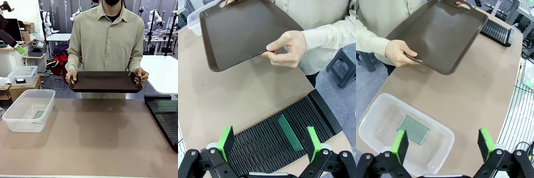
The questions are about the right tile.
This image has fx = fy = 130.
[request] Distance of the spot at pixel (454, 136) from the lens? Tell me briefly.
[reply] I'd say 54.8 cm.
[request] I'm trying to tell which is farther from the camera, the spot at pixel (465, 63) or the spot at pixel (382, 5). Tell me briefly.
[reply] The spot at pixel (465, 63).
[request] whats closer to the camera the spot at pixel (527, 162) or the spot at pixel (469, 148)
Tell me briefly.
[reply] Closer: the spot at pixel (527, 162)
